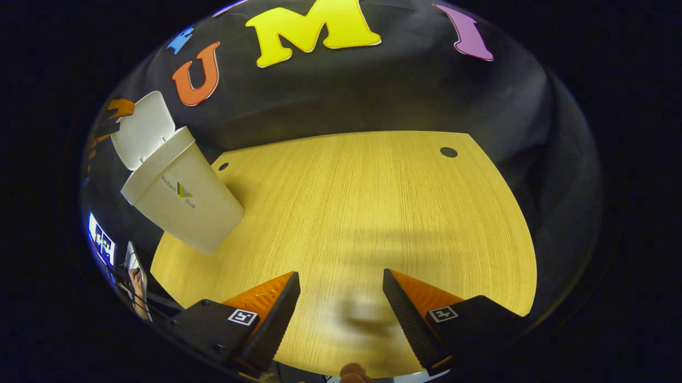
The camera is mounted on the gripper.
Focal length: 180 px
**Question:** Is pixel column 312, row 193 more distant from the camera than 30 centimetres?
**Answer:** Yep

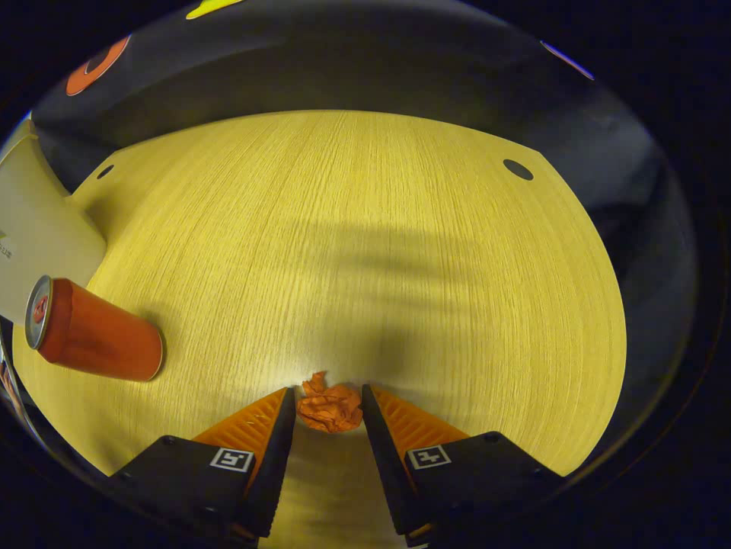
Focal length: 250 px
**Question:** Is pixel column 480, row 177 more distant from the camera than 70 centimetres?
**Answer:** Nope

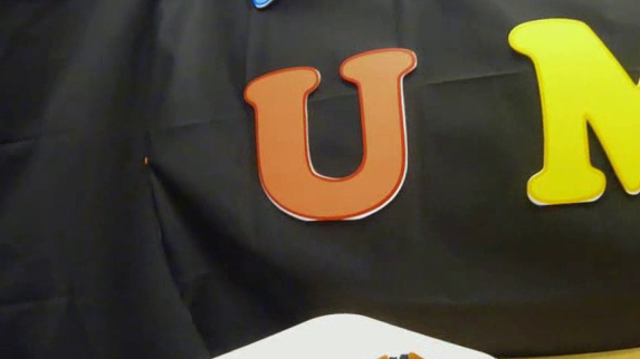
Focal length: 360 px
**Question:** Is pixel column 164, row 192 more distant from the camera than 30 centimetres?
**Answer:** Yep

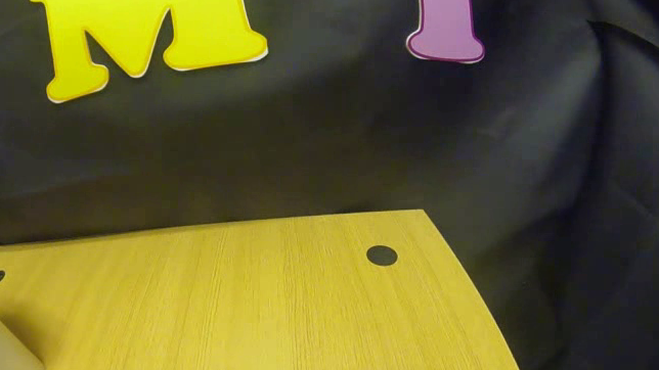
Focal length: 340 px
**Question:** Is pixel column 388, row 280 more distant from the camera than 70 centimetres?
**Answer:** Nope

